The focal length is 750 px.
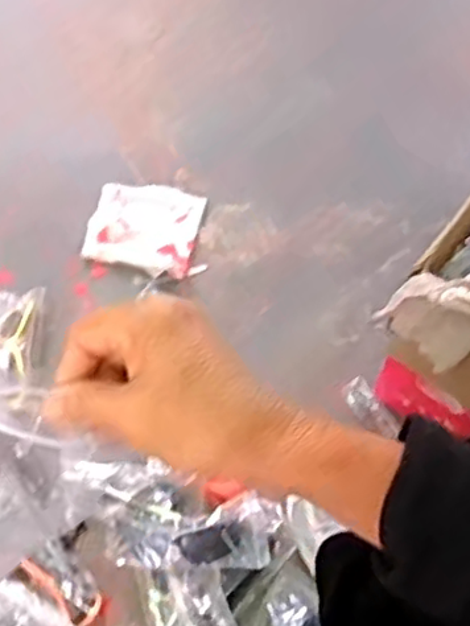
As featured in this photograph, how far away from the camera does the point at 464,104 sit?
116.2 cm

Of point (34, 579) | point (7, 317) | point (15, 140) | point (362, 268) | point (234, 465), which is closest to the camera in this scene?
point (234, 465)

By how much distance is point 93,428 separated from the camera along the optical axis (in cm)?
32.5

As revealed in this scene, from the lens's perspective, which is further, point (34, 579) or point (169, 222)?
point (169, 222)

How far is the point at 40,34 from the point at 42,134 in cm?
20.9

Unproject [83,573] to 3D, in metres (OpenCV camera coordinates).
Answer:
(-0.159, 0.274, 0.770)

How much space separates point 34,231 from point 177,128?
0.29m

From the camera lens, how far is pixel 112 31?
4.130 ft

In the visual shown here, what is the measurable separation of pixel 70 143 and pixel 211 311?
1.280 ft

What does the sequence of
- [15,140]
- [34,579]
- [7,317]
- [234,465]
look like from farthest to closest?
[15,140], [7,317], [34,579], [234,465]

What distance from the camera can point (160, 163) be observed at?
112.3 centimetres

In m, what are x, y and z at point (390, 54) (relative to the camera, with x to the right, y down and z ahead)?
(0.237, -0.395, 1.188)

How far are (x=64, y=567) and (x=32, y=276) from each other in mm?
400

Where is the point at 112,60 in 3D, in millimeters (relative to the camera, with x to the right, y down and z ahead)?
(-196, -401, 1222)

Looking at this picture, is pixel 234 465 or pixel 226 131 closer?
pixel 234 465

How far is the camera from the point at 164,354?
30.9 centimetres

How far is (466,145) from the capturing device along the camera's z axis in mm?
1161

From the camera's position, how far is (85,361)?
0.34 meters

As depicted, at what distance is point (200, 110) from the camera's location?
3.885ft

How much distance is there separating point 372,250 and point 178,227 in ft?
0.88

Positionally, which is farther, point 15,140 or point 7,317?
point 15,140

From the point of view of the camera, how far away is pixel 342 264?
3.415ft

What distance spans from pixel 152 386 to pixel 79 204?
2.628 feet
